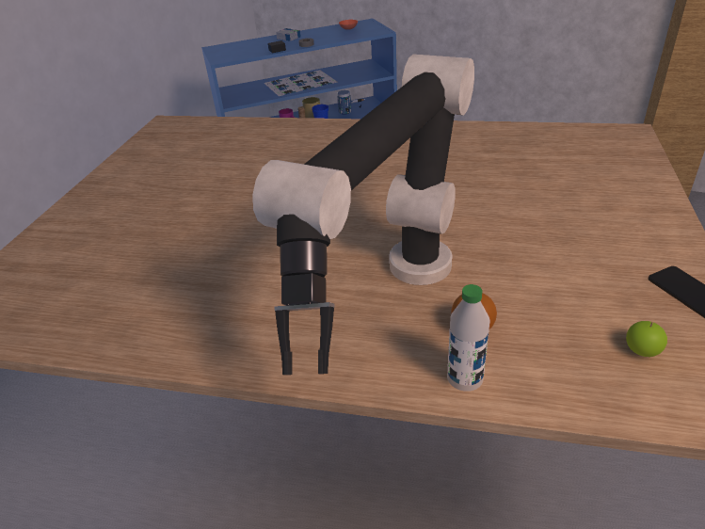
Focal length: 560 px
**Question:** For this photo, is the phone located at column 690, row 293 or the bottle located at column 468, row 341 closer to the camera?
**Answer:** the bottle

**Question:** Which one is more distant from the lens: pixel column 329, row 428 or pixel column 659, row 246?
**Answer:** pixel column 329, row 428

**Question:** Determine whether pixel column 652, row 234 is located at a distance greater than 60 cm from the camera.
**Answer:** yes

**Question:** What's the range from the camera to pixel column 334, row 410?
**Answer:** about 96.7 cm

